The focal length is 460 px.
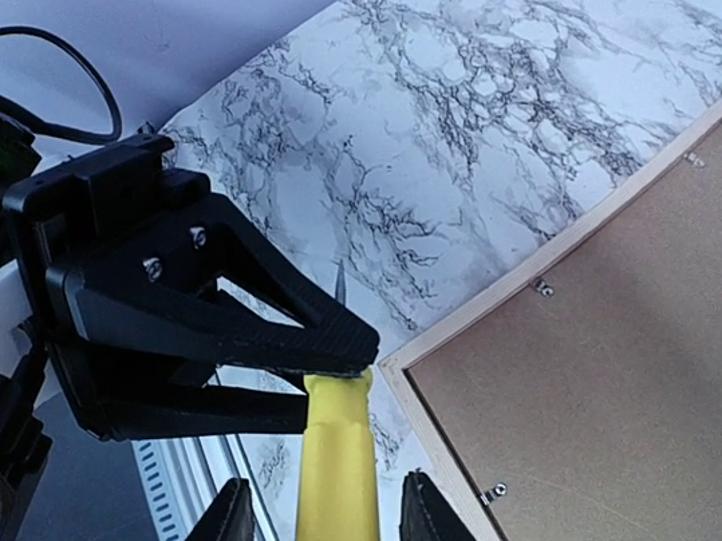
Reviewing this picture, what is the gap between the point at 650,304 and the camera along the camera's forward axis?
0.28 meters

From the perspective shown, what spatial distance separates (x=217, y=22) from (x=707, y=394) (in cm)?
68.4

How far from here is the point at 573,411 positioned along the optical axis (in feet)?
0.92

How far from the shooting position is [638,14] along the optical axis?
15.32 inches

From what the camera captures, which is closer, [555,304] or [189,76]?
[555,304]

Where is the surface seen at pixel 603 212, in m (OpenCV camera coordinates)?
(0.184, -0.043, 0.316)

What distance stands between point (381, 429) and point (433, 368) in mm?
61

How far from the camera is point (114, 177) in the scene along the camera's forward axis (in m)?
0.12

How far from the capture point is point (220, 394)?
132 millimetres

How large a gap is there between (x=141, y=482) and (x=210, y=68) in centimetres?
55.3

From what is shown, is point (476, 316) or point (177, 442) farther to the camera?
point (177, 442)

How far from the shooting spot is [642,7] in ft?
1.28

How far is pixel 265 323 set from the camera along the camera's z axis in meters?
0.12

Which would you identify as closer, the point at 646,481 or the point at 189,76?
the point at 646,481

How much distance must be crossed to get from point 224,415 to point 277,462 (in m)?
0.25

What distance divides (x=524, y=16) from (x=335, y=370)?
48.7 cm

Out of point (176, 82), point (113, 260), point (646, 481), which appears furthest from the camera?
point (176, 82)

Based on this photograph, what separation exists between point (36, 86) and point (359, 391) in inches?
26.10

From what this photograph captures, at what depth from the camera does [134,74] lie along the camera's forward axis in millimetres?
563

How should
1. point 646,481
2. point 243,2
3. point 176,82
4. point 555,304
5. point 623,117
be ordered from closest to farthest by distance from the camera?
point 646,481
point 555,304
point 623,117
point 243,2
point 176,82

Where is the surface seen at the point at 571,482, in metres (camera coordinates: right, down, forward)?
(0.140, 0.138, 0.261)

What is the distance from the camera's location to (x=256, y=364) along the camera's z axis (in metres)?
0.11

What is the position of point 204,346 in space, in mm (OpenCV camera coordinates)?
(-39, 19, 110)
